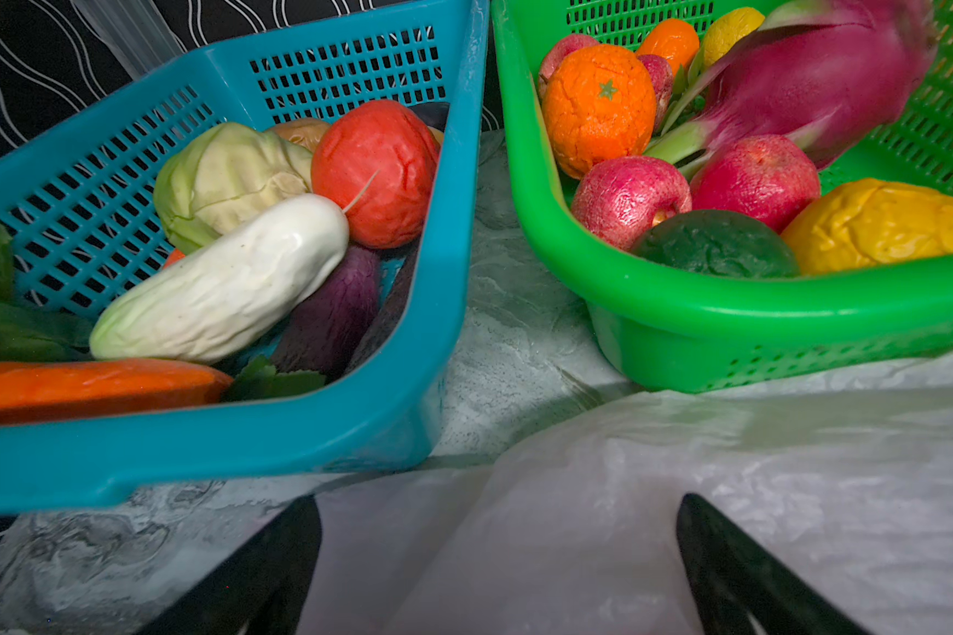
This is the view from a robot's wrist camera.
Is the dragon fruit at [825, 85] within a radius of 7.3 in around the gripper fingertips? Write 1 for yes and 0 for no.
0
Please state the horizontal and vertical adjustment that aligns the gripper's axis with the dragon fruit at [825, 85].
6.8 in to the right; 3.9 in up
